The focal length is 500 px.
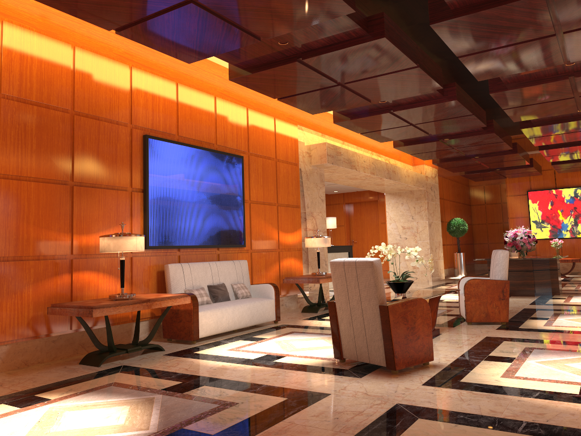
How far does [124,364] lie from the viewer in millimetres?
4933

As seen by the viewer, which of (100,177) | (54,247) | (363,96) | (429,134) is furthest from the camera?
(429,134)

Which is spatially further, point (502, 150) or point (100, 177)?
point (502, 150)

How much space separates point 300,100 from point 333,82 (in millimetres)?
861

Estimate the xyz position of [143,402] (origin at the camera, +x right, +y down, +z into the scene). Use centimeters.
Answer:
(-106, 147, 363)

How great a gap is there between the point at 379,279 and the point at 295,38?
9.38 ft

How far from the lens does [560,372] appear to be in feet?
13.3

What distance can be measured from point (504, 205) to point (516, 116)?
1239cm

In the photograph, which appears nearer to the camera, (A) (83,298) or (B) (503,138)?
(A) (83,298)

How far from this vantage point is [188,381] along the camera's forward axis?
4.18 meters

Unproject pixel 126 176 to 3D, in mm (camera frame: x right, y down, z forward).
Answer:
(-2006, -257, 6140)

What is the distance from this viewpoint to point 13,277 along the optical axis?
4.89 m

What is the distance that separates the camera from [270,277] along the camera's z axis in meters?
8.49

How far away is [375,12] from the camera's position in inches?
264

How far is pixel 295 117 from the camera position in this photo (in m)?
9.68

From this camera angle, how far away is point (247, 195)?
321 inches

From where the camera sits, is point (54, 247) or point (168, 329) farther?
point (168, 329)

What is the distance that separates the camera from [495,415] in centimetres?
308

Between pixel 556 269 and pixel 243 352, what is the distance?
24.3 feet

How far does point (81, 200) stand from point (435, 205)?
12.2m

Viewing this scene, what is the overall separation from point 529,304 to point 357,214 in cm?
973

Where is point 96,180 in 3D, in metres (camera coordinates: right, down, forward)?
(-2.23, -0.20, 5.78)

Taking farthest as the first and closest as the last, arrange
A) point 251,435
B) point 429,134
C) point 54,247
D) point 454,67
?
1. point 429,134
2. point 454,67
3. point 54,247
4. point 251,435
